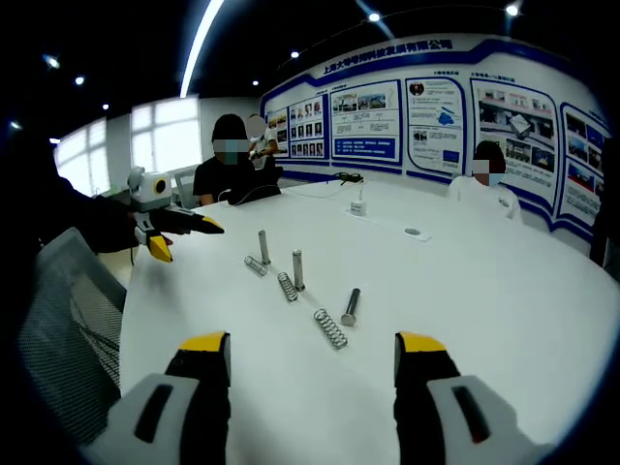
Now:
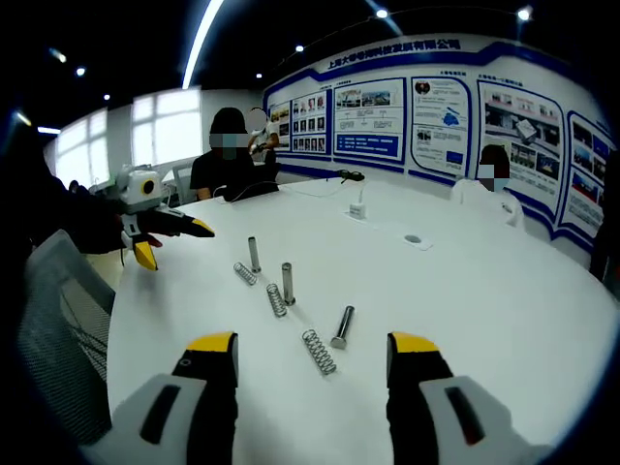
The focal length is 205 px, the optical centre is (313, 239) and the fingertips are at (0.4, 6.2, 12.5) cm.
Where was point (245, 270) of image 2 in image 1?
[256, 263]
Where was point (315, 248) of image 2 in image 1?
[320, 242]
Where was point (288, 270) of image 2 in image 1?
[298, 257]
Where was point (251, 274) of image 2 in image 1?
[262, 266]
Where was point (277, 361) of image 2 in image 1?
[290, 340]
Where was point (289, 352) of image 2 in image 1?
[300, 332]
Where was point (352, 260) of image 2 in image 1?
[355, 251]
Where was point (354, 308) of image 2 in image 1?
[360, 290]
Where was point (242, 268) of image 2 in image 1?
[253, 261]
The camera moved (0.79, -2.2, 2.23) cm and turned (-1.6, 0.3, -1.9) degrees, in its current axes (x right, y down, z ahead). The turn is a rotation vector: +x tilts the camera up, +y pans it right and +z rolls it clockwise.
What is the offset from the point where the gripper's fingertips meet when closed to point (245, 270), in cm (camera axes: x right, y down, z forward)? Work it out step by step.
Same point in image 1: (256, 263)
Lens distortion: too large to triangulate
Depth ≈ 30.0 cm
Right of the camera ≈ -10.4 cm
Down from the camera ≈ 4.9 cm
Offset = (right, down, depth) - fingertips = (-10.4, 4.9, 30.0) - (0.4, 6.2, 12.5) = (-10.8, -1.3, 17.5) cm
Would the fingertips close on that exact spot? no
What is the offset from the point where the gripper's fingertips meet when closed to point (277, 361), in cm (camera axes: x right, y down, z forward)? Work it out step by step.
Same point in image 1: (290, 340)
Lens distortion: too large to triangulate
Depth ≈ 17.5 cm
Right of the camera ≈ -3.6 cm
Down from the camera ≈ 12.2 cm
Offset = (right, down, depth) - fingertips = (-3.6, 12.2, 17.5) - (0.4, 6.2, 12.5) = (-4.0, 6.0, 5.0) cm
Would the fingertips close on that exact spot? no
